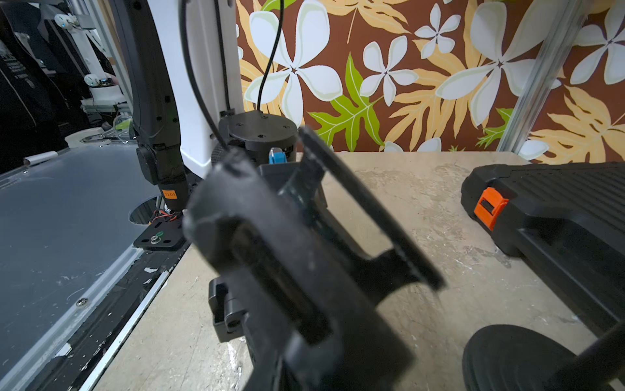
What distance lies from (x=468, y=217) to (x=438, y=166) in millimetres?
190

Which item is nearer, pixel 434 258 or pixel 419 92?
pixel 434 258

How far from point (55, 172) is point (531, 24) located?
116.1cm

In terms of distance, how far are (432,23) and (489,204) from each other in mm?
415

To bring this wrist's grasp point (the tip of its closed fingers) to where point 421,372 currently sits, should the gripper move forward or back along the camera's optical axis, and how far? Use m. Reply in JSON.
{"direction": "forward", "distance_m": 0.107}

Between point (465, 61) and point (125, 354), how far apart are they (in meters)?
0.787

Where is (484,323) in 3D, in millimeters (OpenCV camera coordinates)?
(185, 128, 234)

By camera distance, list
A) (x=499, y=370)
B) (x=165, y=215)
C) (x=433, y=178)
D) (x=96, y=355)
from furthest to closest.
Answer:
(x=433, y=178) → (x=165, y=215) → (x=96, y=355) → (x=499, y=370)

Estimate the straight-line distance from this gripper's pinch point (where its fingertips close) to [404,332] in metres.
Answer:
0.186

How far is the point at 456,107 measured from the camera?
58.6 centimetres

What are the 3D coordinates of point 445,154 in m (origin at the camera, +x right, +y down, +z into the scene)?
(0.352, -0.099, 0.576)

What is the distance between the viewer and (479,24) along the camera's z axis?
49.4cm

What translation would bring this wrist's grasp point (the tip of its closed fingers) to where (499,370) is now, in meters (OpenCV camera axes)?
(0.158, 0.088, 0.089)

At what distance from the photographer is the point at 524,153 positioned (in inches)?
23.18

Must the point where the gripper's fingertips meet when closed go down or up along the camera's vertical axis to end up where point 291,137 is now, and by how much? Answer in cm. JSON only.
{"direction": "up", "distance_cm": 9.5}

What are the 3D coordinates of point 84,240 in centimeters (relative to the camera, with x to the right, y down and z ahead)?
(-36.4, 6.7, 35.0)

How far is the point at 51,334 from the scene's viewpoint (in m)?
0.235

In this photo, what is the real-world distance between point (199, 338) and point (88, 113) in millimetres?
1331

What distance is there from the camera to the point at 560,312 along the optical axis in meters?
0.241

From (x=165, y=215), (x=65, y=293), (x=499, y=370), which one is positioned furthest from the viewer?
(x=165, y=215)

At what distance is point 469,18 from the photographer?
488mm

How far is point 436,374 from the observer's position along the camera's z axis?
0.655ft

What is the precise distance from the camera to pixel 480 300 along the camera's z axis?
25.4 centimetres

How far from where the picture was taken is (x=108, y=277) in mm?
293

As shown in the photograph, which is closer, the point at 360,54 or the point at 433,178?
the point at 433,178

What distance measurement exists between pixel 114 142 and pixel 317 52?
0.689 metres
